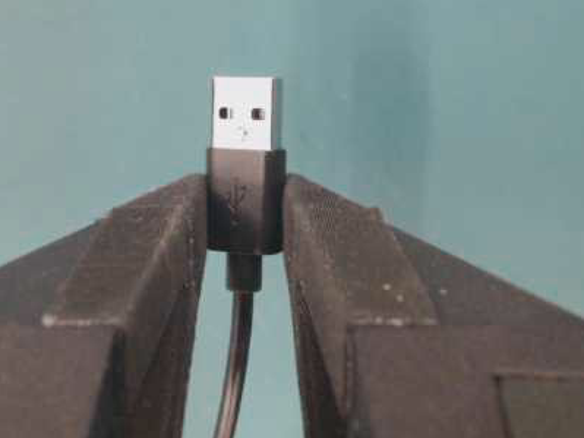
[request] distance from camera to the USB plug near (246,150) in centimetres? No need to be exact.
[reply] 16 cm from the camera.
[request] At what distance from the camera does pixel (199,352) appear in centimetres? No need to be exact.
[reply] Depth: 21 cm.
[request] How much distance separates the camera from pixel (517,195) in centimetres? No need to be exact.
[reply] The camera is 21 cm from pixel (517,195).
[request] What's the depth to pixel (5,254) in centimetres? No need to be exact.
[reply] Around 20 cm.
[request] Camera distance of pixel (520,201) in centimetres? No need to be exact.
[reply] It's roughly 21 cm from the lens.
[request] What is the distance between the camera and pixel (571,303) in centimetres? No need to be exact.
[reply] Depth: 22 cm.
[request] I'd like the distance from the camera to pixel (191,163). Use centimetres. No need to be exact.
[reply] 20 cm from the camera.
